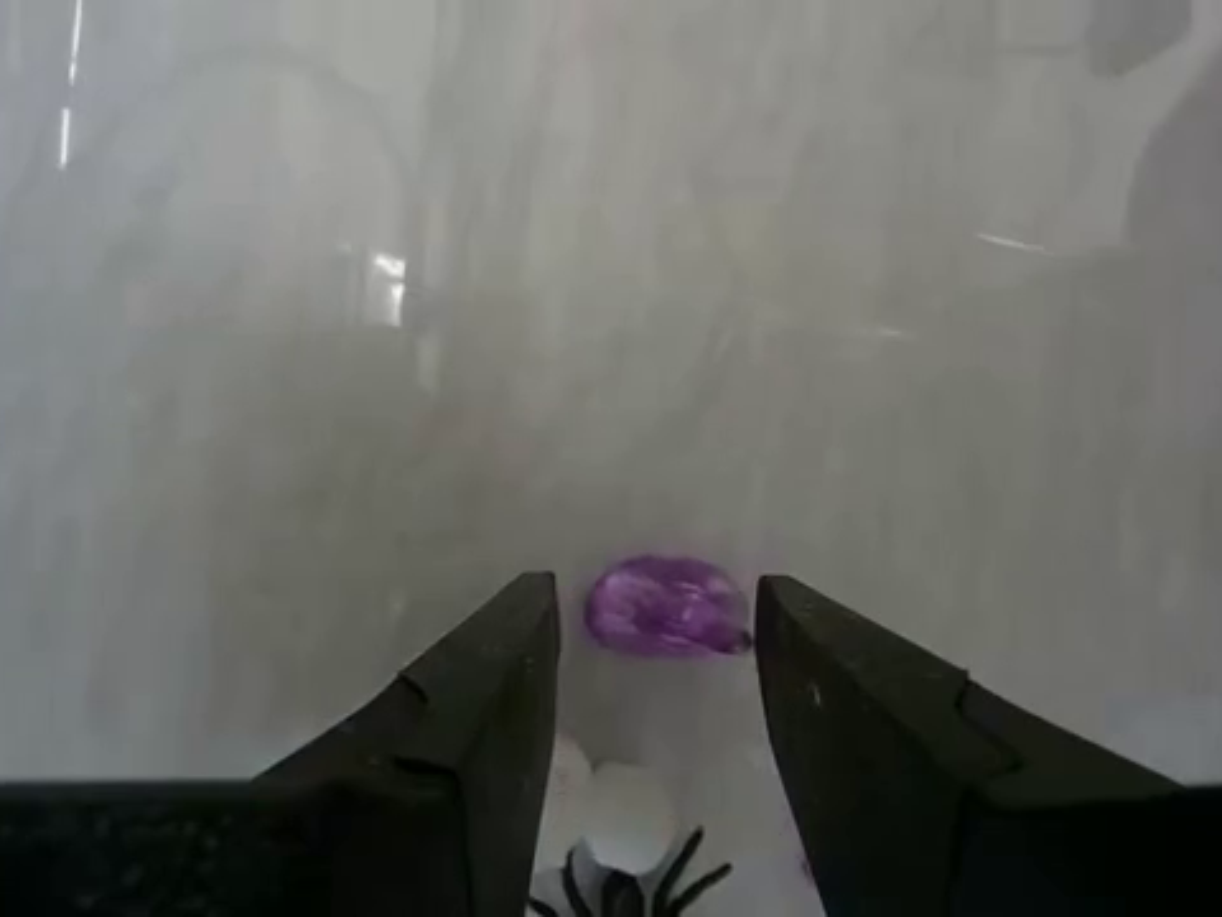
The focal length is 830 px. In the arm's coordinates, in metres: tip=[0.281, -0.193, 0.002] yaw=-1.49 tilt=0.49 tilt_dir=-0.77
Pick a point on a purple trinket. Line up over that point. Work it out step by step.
Purple trinket: pixel (668, 607)
Spot straight below the gripper: (657, 610)
Offset right in the picture ~ 0.002 m
Offset up in the picture ~ 0.000 m
Picture right, in the arm's axes = (cos(yaw), sin(yaw)) = (cos(-1.49), sin(-1.49)) = (0.081, -0.997)
Picture up, in the arm's axes = (-sin(yaw), cos(yaw)) = (0.997, 0.081)
Move = offset right * picture right + offset up * picture up = 0.002 * (0.081, -0.997) + 0.000 * (0.997, 0.081) = (0.000, -0.002) m
Goal = tip + move = (0.281, -0.193) + (0.000, -0.002) = (0.281, -0.195) m
Length of the move = sqrt(0.000**2 + (-0.002)**2) = 0.002 m
Lined up to begin with (within 0.02 m)? 0.002 < 0.02, so yes
